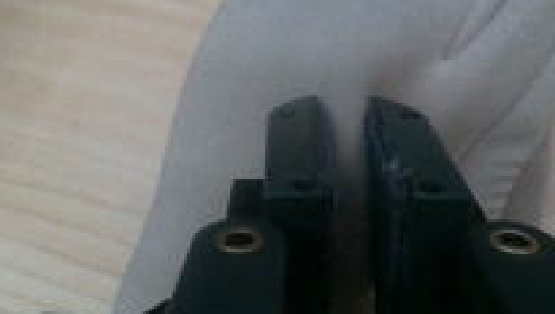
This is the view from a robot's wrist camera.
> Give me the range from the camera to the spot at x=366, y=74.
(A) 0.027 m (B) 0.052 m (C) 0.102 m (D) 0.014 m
C
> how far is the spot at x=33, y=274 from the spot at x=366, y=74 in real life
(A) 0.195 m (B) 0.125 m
B
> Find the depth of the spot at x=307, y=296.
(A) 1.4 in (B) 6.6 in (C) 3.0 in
C
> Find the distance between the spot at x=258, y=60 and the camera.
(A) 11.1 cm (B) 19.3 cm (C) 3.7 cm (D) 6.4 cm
A
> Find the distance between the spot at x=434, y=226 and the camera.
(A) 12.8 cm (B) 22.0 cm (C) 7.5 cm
C
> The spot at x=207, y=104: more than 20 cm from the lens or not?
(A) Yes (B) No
B
